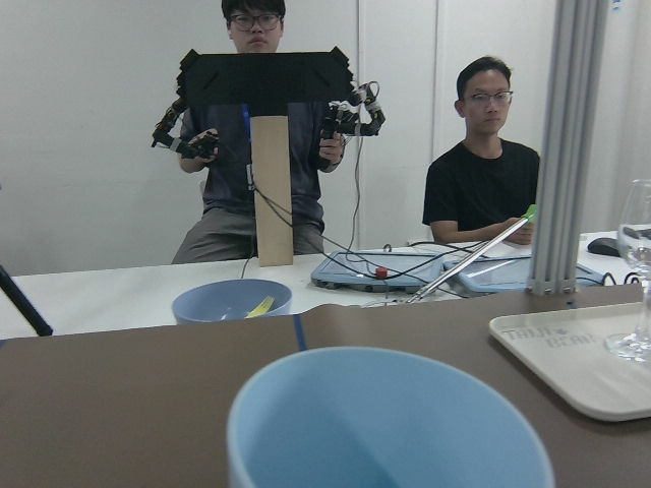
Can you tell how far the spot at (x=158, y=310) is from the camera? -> The camera sees the spot at (x=158, y=310) at a depth of 99.6 centimetres.
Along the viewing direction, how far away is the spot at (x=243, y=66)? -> Measured from the camera, the spot at (x=243, y=66) is 114.9 centimetres away.
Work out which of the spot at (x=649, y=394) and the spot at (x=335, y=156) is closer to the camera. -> Of the spot at (x=335, y=156) and the spot at (x=649, y=394), the one nearer the lens is the spot at (x=649, y=394).
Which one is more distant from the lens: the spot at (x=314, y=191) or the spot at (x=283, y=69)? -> Comparing the spot at (x=283, y=69) and the spot at (x=314, y=191), the more distant object is the spot at (x=314, y=191).
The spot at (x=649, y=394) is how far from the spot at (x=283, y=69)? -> The direct distance between the spot at (x=283, y=69) and the spot at (x=649, y=394) works out to 100.5 centimetres.
